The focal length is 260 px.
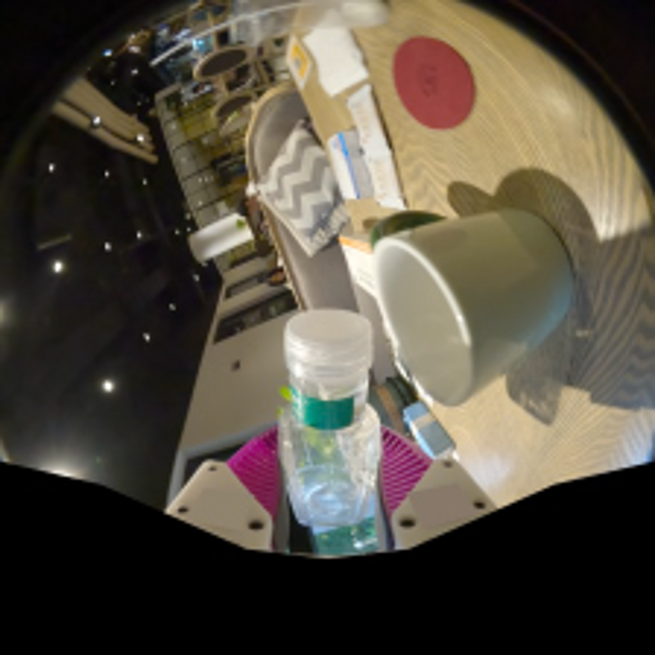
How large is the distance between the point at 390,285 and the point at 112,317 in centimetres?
343.4

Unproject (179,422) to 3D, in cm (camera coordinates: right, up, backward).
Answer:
(-150.4, -97.3, -214.4)

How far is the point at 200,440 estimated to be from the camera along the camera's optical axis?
1888 mm

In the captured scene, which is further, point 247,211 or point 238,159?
point 238,159

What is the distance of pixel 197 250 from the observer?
14.878 ft

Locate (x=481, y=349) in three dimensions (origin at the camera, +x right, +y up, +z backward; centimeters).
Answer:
(5.2, -0.8, -7.6)

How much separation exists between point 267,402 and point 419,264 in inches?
86.87

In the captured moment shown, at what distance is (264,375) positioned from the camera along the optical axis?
247.6 cm

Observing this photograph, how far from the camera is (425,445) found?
0.361m

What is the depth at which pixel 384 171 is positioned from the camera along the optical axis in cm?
23.6

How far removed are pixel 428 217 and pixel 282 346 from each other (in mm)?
2779

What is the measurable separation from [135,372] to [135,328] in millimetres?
697

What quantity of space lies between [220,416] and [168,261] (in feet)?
12.202

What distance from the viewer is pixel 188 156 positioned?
166.76 inches

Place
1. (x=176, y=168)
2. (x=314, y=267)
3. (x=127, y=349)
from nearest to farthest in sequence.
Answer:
(x=314, y=267) < (x=127, y=349) < (x=176, y=168)

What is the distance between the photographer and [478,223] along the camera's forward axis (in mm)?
92

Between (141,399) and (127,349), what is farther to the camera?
(127,349)

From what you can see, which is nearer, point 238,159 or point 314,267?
point 314,267

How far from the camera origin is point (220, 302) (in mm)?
5161

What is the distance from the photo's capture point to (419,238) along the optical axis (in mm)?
89

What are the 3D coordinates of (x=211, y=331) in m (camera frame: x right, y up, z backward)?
(-1.978, -0.088, -4.060)

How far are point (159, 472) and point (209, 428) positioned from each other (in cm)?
67.9

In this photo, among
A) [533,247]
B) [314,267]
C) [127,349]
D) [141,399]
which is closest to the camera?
[533,247]
